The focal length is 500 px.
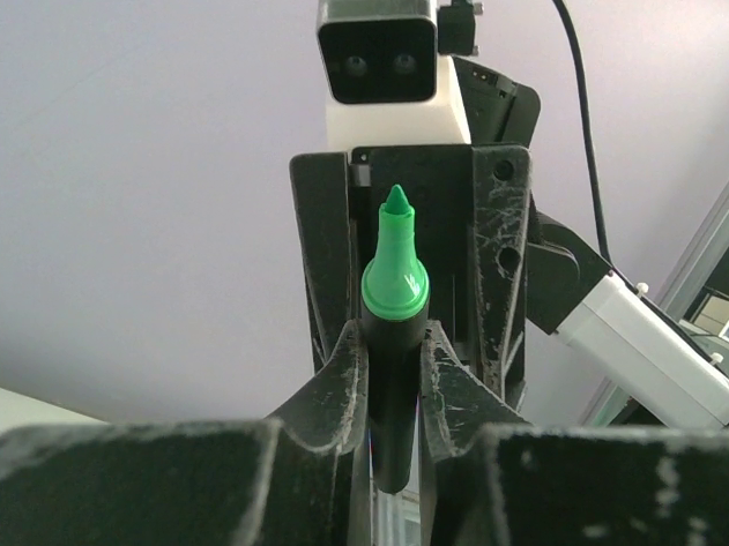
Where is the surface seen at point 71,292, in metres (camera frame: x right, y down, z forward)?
(-0.384, 0.026, 0.682)

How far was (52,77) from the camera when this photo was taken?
0.607m

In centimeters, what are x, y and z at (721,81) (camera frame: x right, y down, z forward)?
(45.7, -24.5, 59.5)

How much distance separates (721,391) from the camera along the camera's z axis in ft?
1.106

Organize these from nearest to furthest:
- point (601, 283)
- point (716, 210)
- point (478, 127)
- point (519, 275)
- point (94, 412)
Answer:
1. point (519, 275)
2. point (478, 127)
3. point (601, 283)
4. point (716, 210)
5. point (94, 412)

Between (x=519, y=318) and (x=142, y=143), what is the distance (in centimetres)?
58.7

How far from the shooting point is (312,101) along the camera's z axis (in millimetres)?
611

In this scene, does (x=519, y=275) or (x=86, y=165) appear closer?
(x=519, y=275)

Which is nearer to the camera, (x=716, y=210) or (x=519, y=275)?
(x=519, y=275)

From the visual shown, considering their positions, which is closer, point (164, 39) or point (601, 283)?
point (601, 283)

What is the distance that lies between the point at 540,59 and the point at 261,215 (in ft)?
1.304

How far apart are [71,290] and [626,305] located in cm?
66.9

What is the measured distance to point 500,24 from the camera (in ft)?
1.895

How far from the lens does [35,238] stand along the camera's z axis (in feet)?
2.172

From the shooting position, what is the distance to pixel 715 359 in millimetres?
358

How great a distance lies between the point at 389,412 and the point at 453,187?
95mm

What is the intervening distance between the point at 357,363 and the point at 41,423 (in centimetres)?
66.7

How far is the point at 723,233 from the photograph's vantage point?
24.72 inches

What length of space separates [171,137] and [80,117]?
107 millimetres

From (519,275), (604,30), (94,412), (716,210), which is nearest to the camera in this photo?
(519,275)

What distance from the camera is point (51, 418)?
0.642 m

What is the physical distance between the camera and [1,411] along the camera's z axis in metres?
0.624

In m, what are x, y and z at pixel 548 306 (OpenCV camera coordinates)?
(0.108, 0.020, 0.282)
